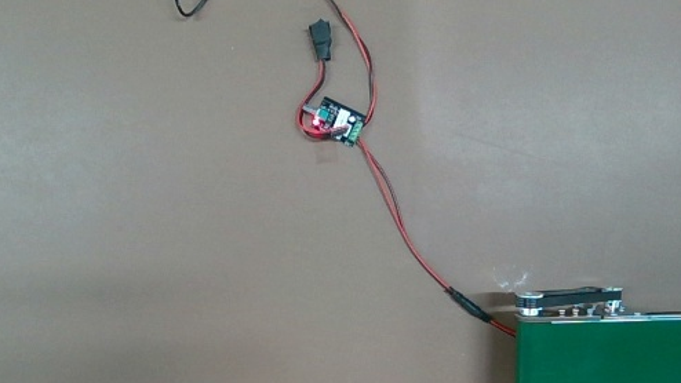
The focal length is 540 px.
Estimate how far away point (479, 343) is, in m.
0.602
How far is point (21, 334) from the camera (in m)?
0.587
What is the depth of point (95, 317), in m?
0.587
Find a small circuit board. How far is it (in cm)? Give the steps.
Position in the image: (335, 116)
Edge pixels: (315, 111), (361, 132)
Apparent size = √((361 − 315)² + (132 − 111)²) = 51 px
Real size ≈ 5.2 cm
Depth = focal length × real size / apparent size = 540 × 5.2 / 51 = 55.1 cm
